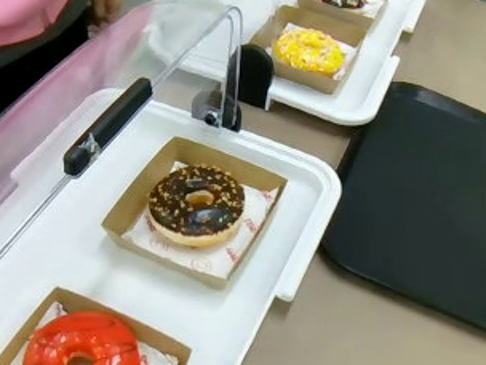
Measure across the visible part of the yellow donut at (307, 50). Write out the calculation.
Actual span ≈ 9.0 cm
Opposite edges: (276, 42), (343, 57)
Apparent span = √((343 − 276)² + (57 − 42)²) = 69 px
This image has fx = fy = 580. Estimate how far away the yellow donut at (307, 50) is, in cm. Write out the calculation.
Distance = focal length × actual span / apparent span = 580 × 9.0 / 69 = 75.7 cm
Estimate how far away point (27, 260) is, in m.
0.522
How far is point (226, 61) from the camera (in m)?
0.608
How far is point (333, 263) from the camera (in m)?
0.550
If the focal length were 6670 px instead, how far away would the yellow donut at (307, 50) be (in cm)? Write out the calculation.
Distance = focal length × actual span / apparent span = 6670 × 9.0 / 69 = 870.0 cm
